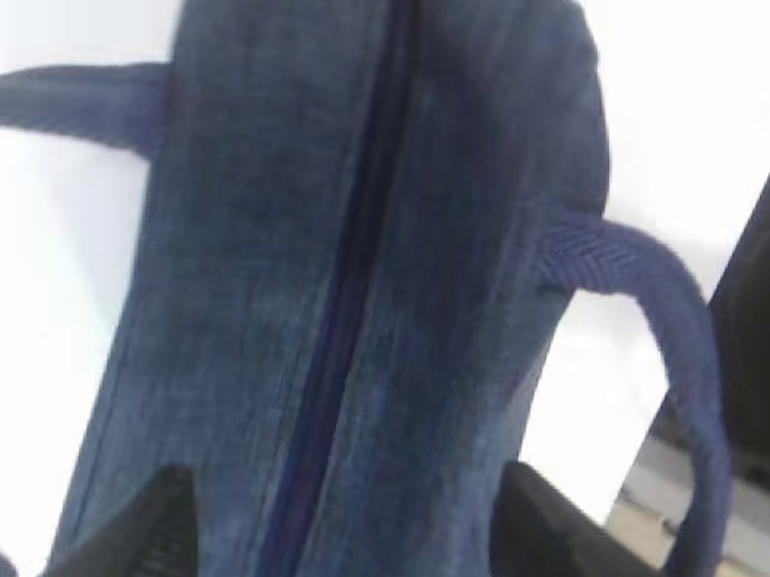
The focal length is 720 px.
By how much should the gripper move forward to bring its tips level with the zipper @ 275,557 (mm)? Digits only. 46
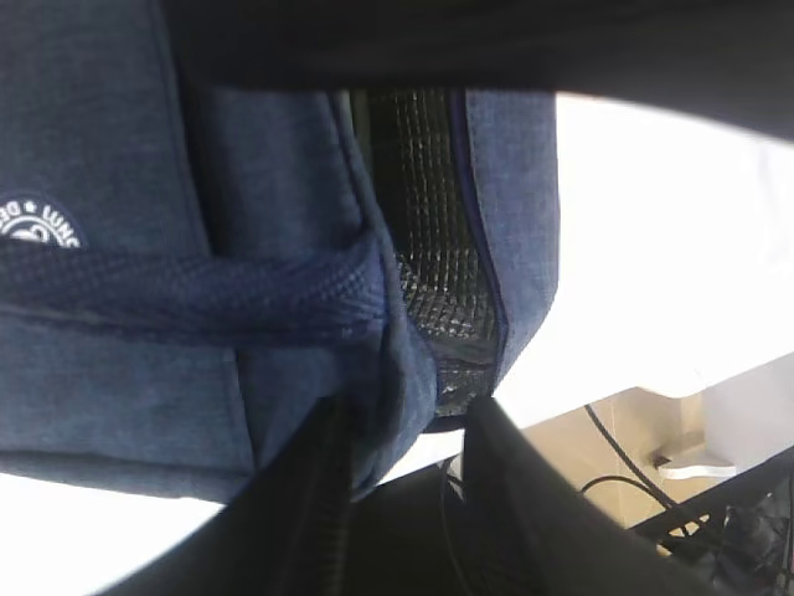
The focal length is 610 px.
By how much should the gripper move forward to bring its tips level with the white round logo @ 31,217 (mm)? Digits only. 61
